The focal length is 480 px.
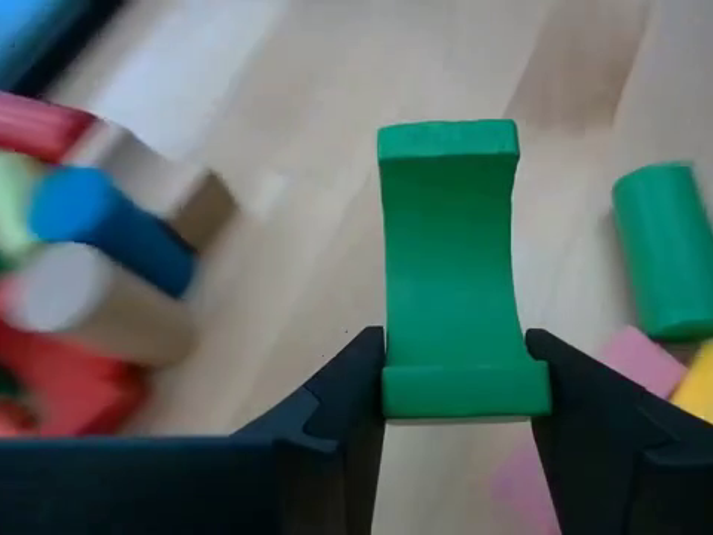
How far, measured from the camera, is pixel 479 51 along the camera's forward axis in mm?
238

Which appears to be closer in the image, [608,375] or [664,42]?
[608,375]

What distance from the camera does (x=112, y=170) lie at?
21.8 centimetres

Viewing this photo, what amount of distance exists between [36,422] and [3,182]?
10.7 centimetres

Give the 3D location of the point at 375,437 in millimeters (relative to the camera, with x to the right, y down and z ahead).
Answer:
(3, 30, 84)

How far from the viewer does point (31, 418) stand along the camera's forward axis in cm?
19.2

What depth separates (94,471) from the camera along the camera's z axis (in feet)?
0.12

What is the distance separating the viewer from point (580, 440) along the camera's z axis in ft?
0.24

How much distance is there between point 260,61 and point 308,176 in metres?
0.08

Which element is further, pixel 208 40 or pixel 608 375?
pixel 208 40

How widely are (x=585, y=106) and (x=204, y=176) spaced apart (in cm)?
17.2

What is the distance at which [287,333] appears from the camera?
0.645ft

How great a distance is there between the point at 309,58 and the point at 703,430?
24.8 cm

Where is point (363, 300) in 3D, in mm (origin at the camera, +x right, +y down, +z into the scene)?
(3, 14, 196)

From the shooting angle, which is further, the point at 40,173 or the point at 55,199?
the point at 40,173

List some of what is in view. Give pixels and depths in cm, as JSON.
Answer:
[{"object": "green arch-shaped toy block", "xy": [450, 268], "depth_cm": 9.5}]

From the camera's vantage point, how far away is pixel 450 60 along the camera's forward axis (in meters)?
0.24

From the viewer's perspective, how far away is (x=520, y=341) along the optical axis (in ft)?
0.29
